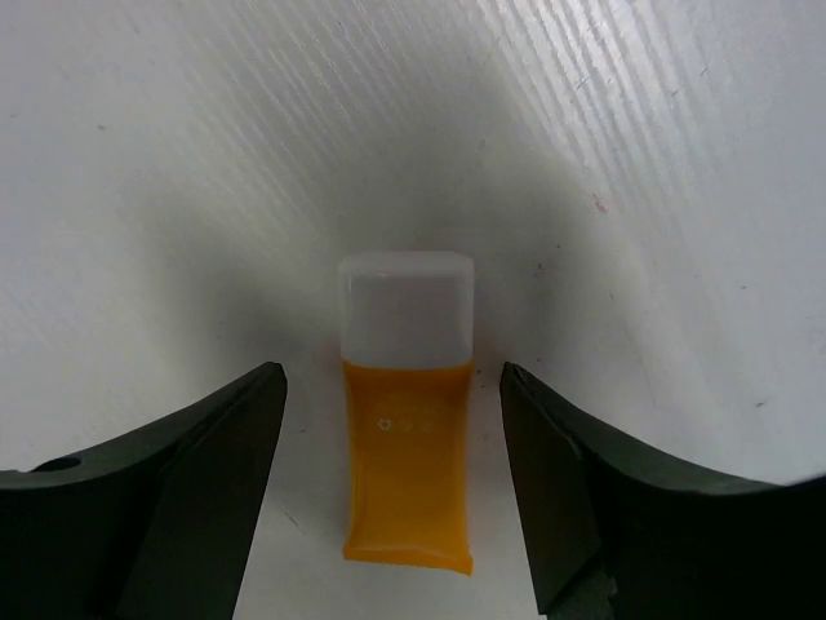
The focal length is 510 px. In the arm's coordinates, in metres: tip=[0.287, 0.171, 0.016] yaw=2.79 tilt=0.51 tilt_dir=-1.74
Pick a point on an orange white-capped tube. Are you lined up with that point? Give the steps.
Orange white-capped tube: pixel (405, 300)
Spot straight below the gripper: (391, 373)
Offset right in the image: about 0.006 m
Offset up in the image: about 0.028 m
Image right, in the arm's axes = (cos(yaw), sin(yaw)) = (cos(2.79), sin(2.79)) = (-0.939, 0.344)
Image up, in the arm's axes = (-sin(yaw), cos(yaw)) = (-0.344, -0.939)
Move = offset right * image right + offset up * image up = 0.006 * (-0.939, 0.344) + 0.028 * (-0.344, -0.939) = (-0.015, -0.024) m
Target = tip + move = (0.287, 0.171) + (-0.015, -0.024) = (0.272, 0.147) m
Distance to move = sqrt((-0.015)^2 + (-0.024)^2) = 0.028 m
Lined up (within 0.02 m)? 0.028 >= 0.02, so no
